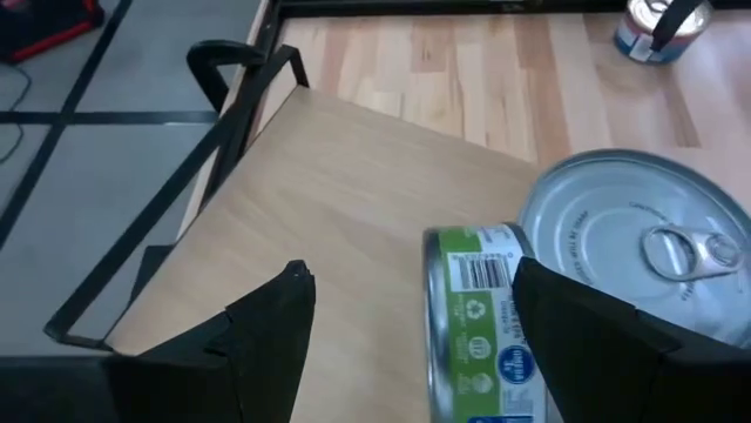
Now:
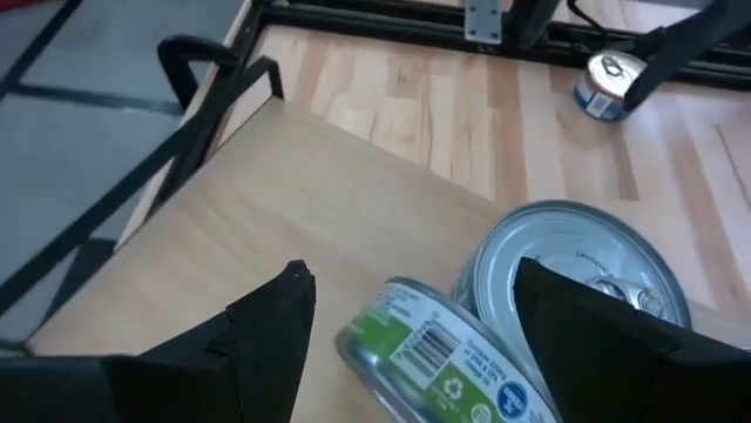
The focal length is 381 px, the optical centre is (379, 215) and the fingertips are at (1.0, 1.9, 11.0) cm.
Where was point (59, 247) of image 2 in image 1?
[120, 251]
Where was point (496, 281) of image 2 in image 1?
[543, 237]
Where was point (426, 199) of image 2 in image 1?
[463, 167]
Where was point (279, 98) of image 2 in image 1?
[305, 86]
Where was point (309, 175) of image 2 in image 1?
[342, 158]
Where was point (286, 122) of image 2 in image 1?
[314, 110]
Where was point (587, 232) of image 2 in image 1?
[641, 180]
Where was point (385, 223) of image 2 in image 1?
[423, 197]
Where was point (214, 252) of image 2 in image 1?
[259, 241]
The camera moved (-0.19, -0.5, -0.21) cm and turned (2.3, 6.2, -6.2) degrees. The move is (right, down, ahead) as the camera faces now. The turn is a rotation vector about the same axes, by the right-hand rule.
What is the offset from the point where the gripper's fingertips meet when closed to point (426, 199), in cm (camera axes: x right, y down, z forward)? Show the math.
Same point in image 1: (463, 167)
Lens distortion: small
Without the rotation = (463, 167) rotated by (-2.3, -6.2, 6.2) degrees = (424, 190)
Parallax in y = 190 − 199 = -9 px, too small to triangulate
Depth ≈ 24.0 cm
Right of the camera = (x − centre x) × depth ÷ focal length = (426 − 379) × 24.0 ÷ 381 = 3.0 cm
Down from the camera = (y − centre y) × depth ÷ focal length = (199 − 215) × 24.0 ÷ 381 = -1.0 cm
From the fingertips = (right, down, depth) − fingertips = (3.0, -1.0, 24.0) − (1.0, 1.9, 11.0) = (2.0, -2.9, 13.0) cm
Would closing now pinch that exact spot? no
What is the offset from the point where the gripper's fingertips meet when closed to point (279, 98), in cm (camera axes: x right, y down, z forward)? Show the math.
Same point in image 1: (305, 86)
Lens distortion: small
Without the rotation = (305, 86) rotated by (-2.3, -6.2, 6.2) degrees = (276, 90)
Parallax in y = 90 − 98 = -8 px, too small to triangulate
Depth ≈ 27.2 cm
Right of the camera = (x − centre x) × depth ÷ focal length = (279 − 379) × 27.2 ÷ 381 = -7.1 cm
Down from the camera = (y − centre y) × depth ÷ focal length = (98 − 215) × 27.2 ÷ 381 = -8.4 cm
From the fingertips = (right, down, depth) − fingertips = (-7.1, -8.4, 27.2) − (1.0, 1.9, 11.0) = (-8.1, -10.3, 16.2) cm
Would closing now pinch that exact spot? no
